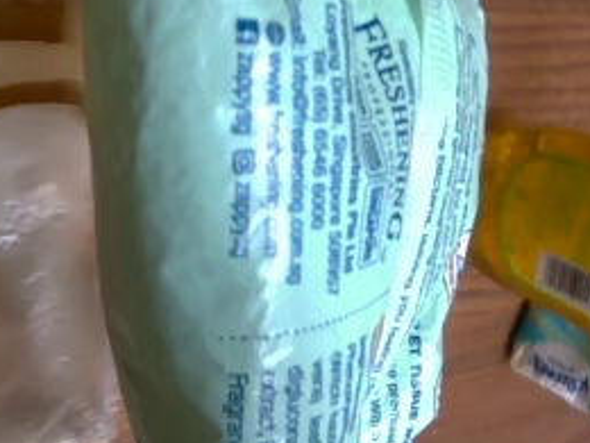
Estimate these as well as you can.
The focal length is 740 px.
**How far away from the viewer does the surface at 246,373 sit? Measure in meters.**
about 0.061 m

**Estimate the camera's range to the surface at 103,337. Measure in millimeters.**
about 177 mm

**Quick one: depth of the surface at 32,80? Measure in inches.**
about 5.5 in

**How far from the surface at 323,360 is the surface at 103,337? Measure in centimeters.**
about 12.4 cm

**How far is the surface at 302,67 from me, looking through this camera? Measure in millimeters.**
about 61 mm

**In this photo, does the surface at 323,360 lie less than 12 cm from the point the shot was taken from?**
yes

